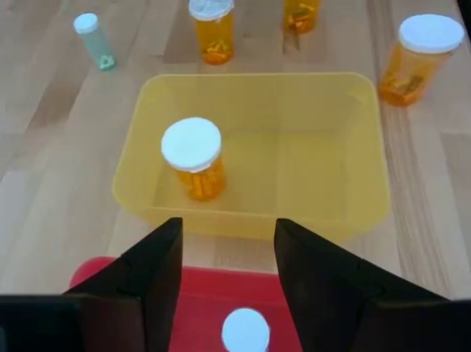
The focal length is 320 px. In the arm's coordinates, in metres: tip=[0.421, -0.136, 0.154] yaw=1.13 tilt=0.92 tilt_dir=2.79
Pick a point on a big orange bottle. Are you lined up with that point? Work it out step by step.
Big orange bottle: pixel (431, 33)
Spot straight below the gripper: (237, 320)
Error right in the image ≈ 0.169 m
Error up in the image ≈ 0.196 m
Image right, in the arm's axes = (cos(yaw), sin(yaw)) = (cos(1.13), sin(1.13)) = (0.427, 0.904)
Image up, in the arm's axes = (-sin(yaw), cos(yaw)) = (-0.904, 0.427)
Move = error right × image right + error up × image up = 0.169 × (0.427, 0.904) + 0.196 × (-0.904, 0.427) = (-0.105, 0.236) m
Goal = tip + move = (0.421, -0.136) + (-0.105, 0.236) = (0.316, 0.100) m
Length of the move = √((-0.105)² + 0.236²) = 0.258 m
Lined up (within 0.02 m)? 0.258 ≥ 0.02, so no
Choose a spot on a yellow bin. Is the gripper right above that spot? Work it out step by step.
Yellow bin: pixel (297, 119)
Spot straight below the gripper: (237, 320)
Error right in the image ≈ 0.066 m
Error up in the image ≈ 0.166 m
Image right, in the arm's axes = (cos(yaw), sin(yaw)) = (cos(1.13), sin(1.13)) = (0.427, 0.904)
Image up, in the arm's axes = (-sin(yaw), cos(yaw)) = (-0.904, 0.427)
Move = error right × image right + error up × image up = 0.066 × (0.427, 0.904) + 0.166 × (-0.904, 0.427) = (-0.122, 0.131) m
Goal = tip + move = (0.421, -0.136) + (-0.122, 0.131) = (0.299, -0.005) m
Length of the move = √((-0.122)² + 0.131²) = 0.179 m
Lined up (within 0.02 m)? 0.179 ≥ 0.02, so no
